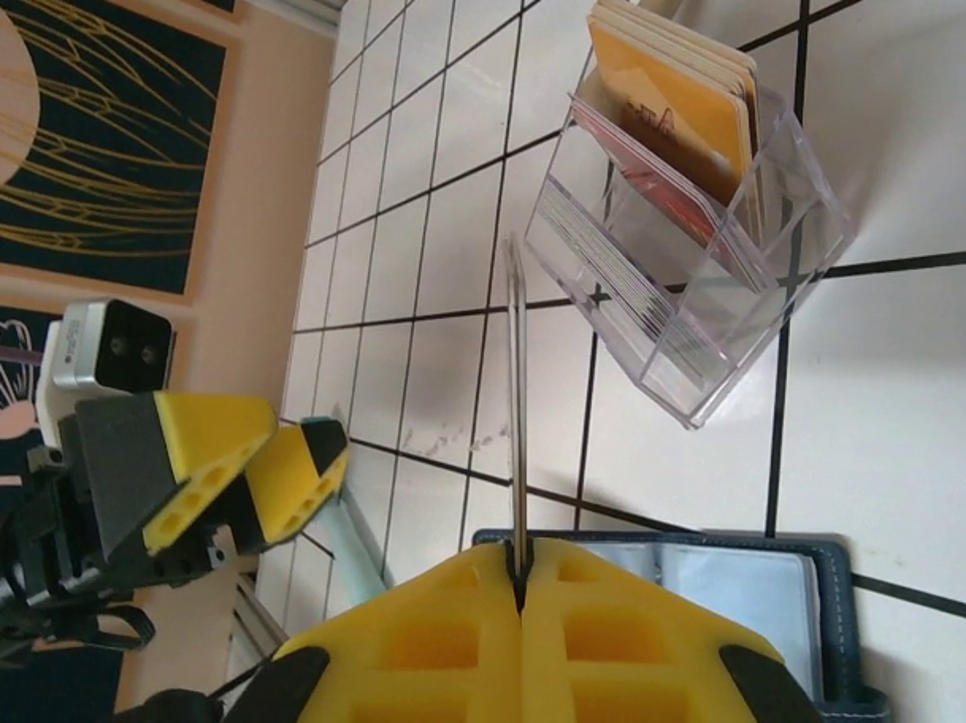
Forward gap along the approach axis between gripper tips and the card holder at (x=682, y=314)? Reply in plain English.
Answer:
Estimated 11.8cm.
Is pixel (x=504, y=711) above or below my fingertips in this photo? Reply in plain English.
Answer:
In the photo, pixel (x=504, y=711) is below the fingertips.
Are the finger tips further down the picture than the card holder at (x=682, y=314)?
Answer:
Yes.
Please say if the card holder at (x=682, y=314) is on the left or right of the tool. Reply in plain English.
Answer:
Right, that's it.
